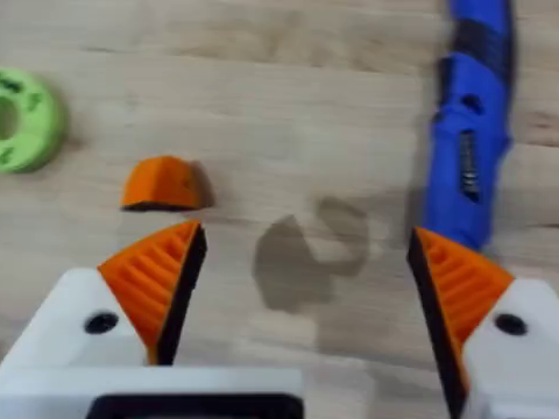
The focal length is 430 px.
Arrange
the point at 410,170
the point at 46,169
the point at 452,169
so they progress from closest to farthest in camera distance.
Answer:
1. the point at 452,169
2. the point at 410,170
3. the point at 46,169

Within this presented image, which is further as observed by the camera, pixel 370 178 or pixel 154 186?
pixel 370 178

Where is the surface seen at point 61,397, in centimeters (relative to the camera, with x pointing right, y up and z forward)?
(-5.2, -4.5, 10.4)

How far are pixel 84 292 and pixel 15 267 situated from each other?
0.284 metres

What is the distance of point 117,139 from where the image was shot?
1.205ft

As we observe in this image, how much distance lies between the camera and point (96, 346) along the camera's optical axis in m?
0.123

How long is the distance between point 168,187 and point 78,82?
15.5 cm

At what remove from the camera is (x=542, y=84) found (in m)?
0.319

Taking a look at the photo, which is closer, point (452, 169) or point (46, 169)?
point (452, 169)

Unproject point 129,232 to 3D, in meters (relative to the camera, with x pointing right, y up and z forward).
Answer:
(-0.125, -0.019, 0.364)

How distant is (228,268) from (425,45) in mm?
239

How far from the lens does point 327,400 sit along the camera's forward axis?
1.098 feet

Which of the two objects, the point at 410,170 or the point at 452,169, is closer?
the point at 452,169

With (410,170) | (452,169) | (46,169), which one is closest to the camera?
(452,169)

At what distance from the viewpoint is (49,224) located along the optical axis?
37.5 cm

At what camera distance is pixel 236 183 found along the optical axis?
351 millimetres

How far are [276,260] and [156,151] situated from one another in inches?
5.35

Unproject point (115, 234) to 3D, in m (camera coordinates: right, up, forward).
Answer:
(-0.138, -0.021, 0.365)

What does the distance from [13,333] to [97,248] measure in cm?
10.6

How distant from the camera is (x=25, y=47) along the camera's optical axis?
38.2 centimetres

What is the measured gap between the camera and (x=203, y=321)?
35.2 centimetres

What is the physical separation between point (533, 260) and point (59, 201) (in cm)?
38.8

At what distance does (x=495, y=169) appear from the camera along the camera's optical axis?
28.9cm
